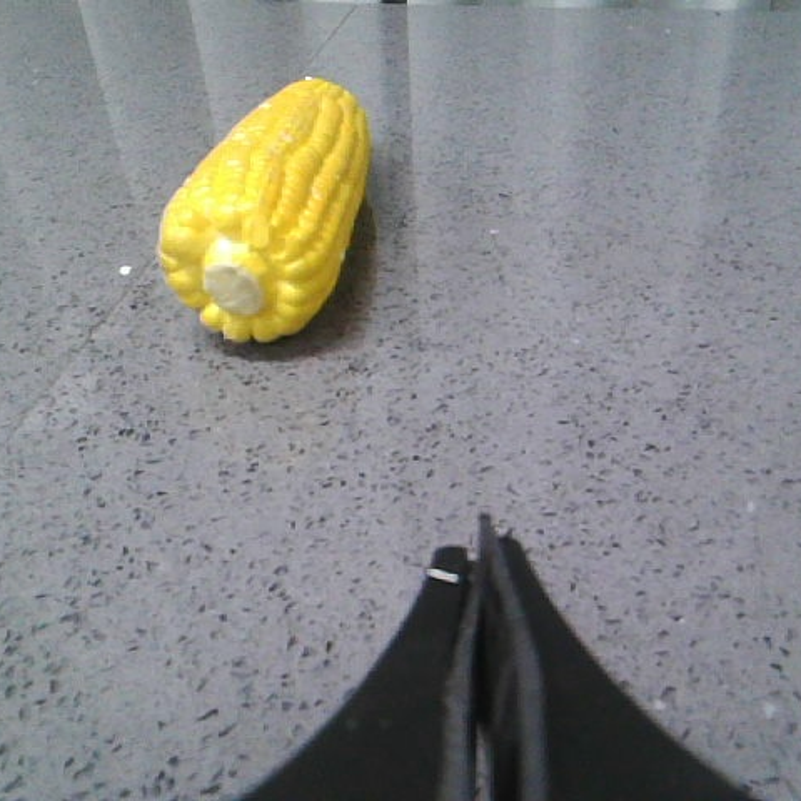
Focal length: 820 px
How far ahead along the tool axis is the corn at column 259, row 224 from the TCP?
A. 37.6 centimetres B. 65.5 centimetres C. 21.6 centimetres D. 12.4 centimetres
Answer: D
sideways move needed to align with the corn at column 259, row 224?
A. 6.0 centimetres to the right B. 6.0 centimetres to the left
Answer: B
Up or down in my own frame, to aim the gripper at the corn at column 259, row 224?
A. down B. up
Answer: B
